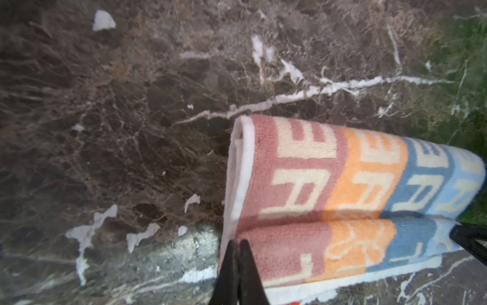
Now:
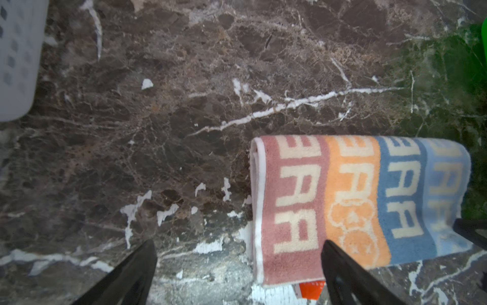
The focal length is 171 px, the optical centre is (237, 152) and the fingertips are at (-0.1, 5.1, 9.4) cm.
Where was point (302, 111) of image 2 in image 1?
[338, 100]
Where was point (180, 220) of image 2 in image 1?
[161, 245]
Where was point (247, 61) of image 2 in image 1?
[278, 8]
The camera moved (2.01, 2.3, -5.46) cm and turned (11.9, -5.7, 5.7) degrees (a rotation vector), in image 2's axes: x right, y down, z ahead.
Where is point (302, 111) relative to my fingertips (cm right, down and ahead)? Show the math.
Match in image 1: (338, 100)
Lens distortion: small
Without the rotation = (338, 100) rotated by (-11.9, 5.7, -5.7) degrees = (353, 124)
Disparity in x = 353 - 302 = 51 px
Pixels from centre = 353 - 237 = 116 px
Depth = (focal length * move right - pixels from centre * move ahead) / disparity = (171 * 2.01 - 116 * (-5.46)) / 51 = (343.71 - (-633.36)) / 51 = 977.07 / 51 = 19.2 cm
Right of the camera ~ 7.4 cm
Down from the camera ~ -4.3 cm
Offset = (right, down, depth) - fingertips = (7.4, -4.3, 19.2) - (-0.1, 5.1, 9.4) = (7.5, -9.4, 9.8) cm
Between the fingers? no
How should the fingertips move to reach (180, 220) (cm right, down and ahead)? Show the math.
Match in image 1: (161, 245)
Lens distortion: small
Without the rotation = (161, 245) rotated by (-11.9, 5.7, -5.7) degrees = (183, 300)
Disparity in y = 300 - 220 = 80 px
Pixels from centre = 300 - 152 = 148 px
Depth = (focal length * move down - pixels from centre * move ahead) / disparity = (171 * 2.3 - 148 * (-5.46)) / 80 = (393.3 - (-808.08)) / 80 = 1201.38 / 80 = 15.0 cm
Right of the camera ~ -5.0 cm
Down from the camera ~ 5.6 cm
Offset = (right, down, depth) - fingertips = (-5.0, 5.6, 15.0) - (-0.1, 5.1, 9.4) = (-4.9, 0.5, 5.6) cm
Between the fingers? no
